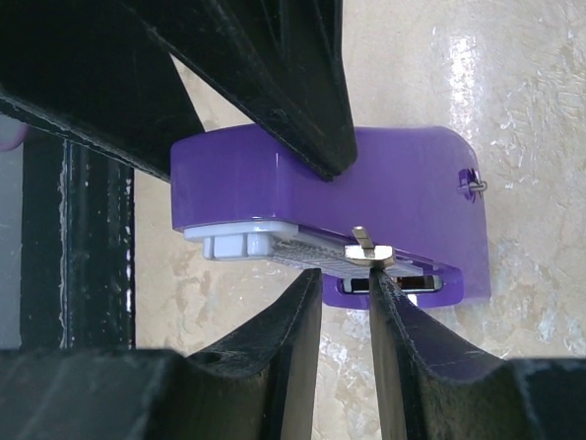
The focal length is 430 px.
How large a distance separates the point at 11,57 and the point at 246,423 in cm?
9.5

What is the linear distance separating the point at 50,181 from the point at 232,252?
13.73 inches

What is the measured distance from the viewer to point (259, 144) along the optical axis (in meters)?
0.108

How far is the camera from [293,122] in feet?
0.306

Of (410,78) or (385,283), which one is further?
(410,78)

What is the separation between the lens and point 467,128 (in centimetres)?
27.7

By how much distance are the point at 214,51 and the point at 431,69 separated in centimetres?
25.1

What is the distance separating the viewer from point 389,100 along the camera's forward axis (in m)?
0.299

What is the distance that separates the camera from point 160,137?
0.426 feet

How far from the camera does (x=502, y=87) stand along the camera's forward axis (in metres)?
0.270

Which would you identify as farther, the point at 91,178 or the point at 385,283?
the point at 91,178

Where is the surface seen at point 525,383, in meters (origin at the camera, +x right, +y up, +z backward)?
(0.018, -0.013, -0.030)

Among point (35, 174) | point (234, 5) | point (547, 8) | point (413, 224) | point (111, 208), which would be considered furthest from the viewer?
point (35, 174)

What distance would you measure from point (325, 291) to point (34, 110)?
167 mm

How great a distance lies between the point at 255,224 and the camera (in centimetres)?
10.8

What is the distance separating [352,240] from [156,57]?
0.259 feet

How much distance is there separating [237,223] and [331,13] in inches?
2.20

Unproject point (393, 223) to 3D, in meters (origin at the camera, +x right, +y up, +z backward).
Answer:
(0.036, -0.001, -0.148)

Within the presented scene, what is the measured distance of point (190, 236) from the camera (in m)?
0.118

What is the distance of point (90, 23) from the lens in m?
0.116

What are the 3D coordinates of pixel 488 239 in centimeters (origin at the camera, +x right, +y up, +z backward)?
(12.6, -1.2, -26.3)

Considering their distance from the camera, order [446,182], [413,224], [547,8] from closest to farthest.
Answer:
[413,224] < [446,182] < [547,8]

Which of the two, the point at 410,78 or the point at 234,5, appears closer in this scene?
the point at 234,5
